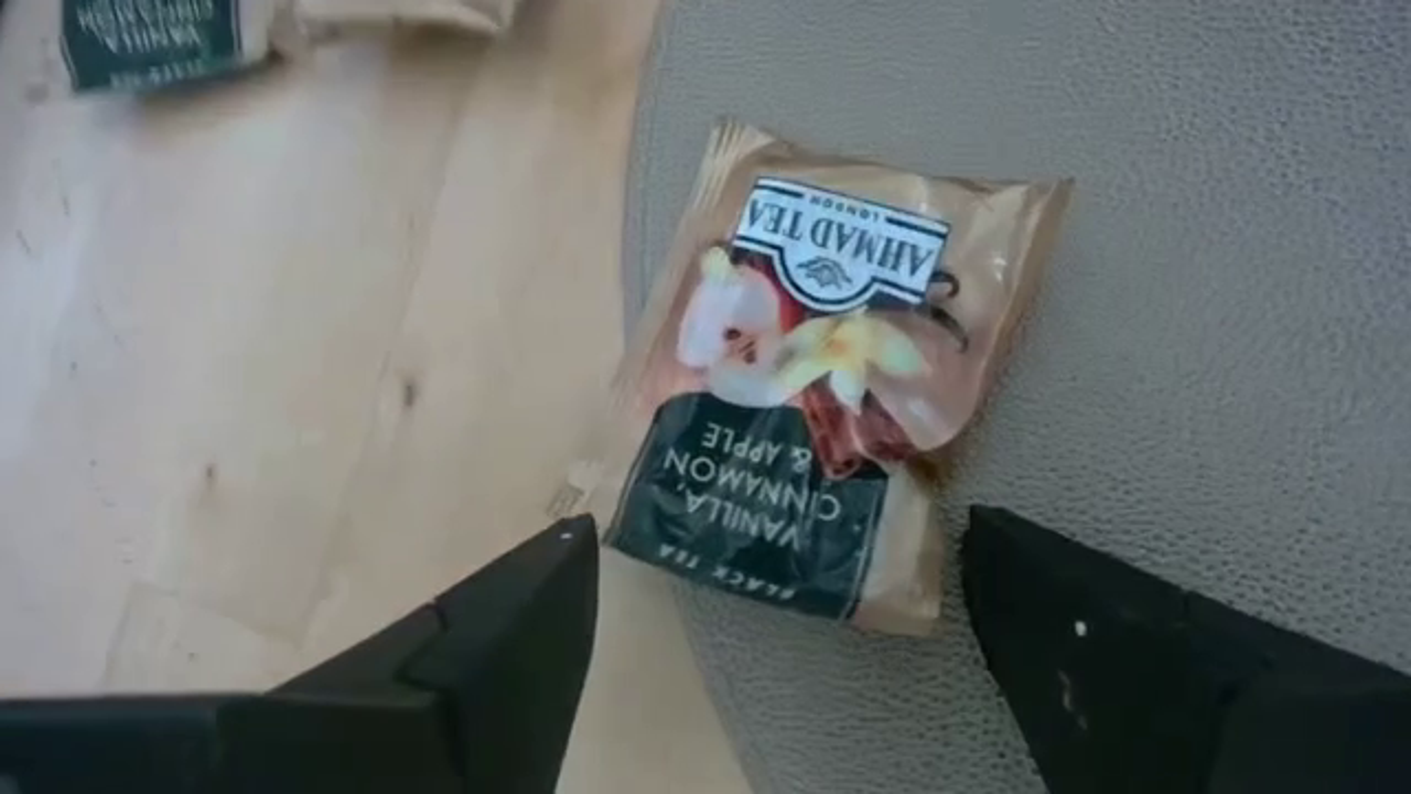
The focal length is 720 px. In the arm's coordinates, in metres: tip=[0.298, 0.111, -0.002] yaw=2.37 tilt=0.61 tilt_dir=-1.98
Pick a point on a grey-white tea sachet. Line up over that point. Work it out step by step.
Grey-white tea sachet: pixel (827, 362)
Spot straight below the gripper: (777, 528)
Gap right in the image ≈ 0.010 m
Gap up in the image ≈ 0.021 m
Image right, in the arm's axes = (cos(yaw), sin(yaw)) = (cos(2.37), sin(2.37)) = (-0.717, 0.697)
Image up, in the arm's axes = (-sin(yaw), cos(yaw)) = (-0.697, -0.717)
Move = gap right · image right + gap up · image up = 0.010 · (-0.717, 0.697) + 0.021 · (-0.697, -0.717) = (-0.022, -0.008) m
New position = tip + move = (0.298, 0.111) + (-0.022, -0.008) = (0.276, 0.103) m
Distance to move = √((-0.022)² + (-0.008)²) = 0.023 m
Lined up already (within 0.02 m)? 0.023 ≥ 0.02, so no
